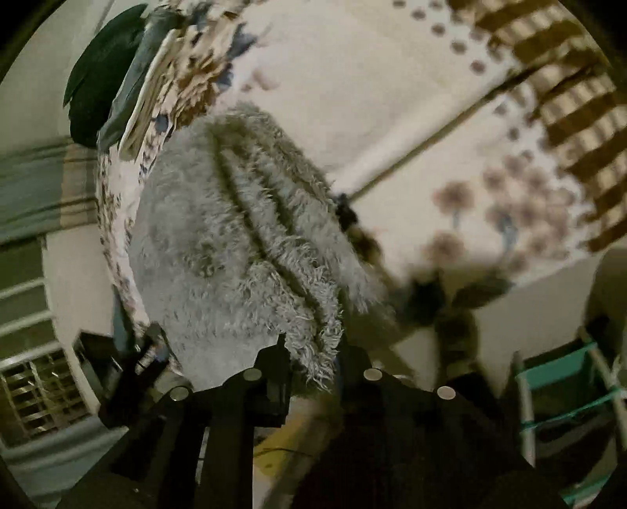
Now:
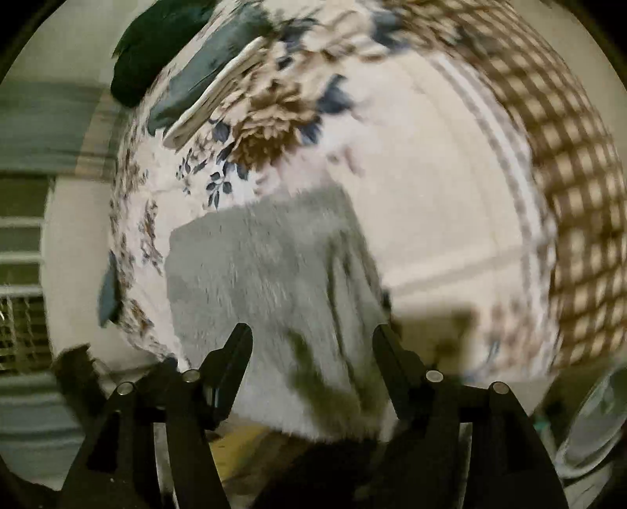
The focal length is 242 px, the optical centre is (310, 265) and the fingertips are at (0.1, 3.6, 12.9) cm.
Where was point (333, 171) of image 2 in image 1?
[250, 100]
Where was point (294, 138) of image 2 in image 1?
[212, 91]
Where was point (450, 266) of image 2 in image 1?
[405, 139]
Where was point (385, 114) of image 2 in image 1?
[285, 28]
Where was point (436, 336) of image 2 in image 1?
[425, 238]
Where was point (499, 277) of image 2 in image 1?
[475, 132]
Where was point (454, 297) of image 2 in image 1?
[429, 175]
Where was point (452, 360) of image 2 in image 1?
[457, 264]
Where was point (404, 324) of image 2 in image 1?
[379, 234]
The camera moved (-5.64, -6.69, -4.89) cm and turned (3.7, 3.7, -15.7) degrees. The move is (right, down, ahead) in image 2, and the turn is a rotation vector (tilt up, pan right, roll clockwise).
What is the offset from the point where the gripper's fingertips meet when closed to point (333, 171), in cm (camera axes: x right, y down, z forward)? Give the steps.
Same point in image 1: (250, 100)
Lens distortion: too large to triangulate
Depth by eye ≈ 26.9 cm
Right of the camera ≈ 2.7 cm
Down from the camera ≈ -11.2 cm
From the fingertips = (right, down, depth) − fingertips = (2.7, -11.2, 26.9) − (0.1, 3.6, 12.9) = (2.6, -14.8, 14.0) cm
Between the fingers? no
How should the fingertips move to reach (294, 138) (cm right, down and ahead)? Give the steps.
Same point in image 1: (212, 91)
Lens distortion: too large to triangulate
Depth by eye ≈ 29.7 cm
Right of the camera ≈ -2.2 cm
Down from the camera ≈ -17.3 cm
From the fingertips = (right, down, depth) − fingertips = (-2.2, -17.3, 29.7) − (0.1, 3.6, 12.9) = (-2.3, -20.9, 16.8) cm
Between the fingers? no
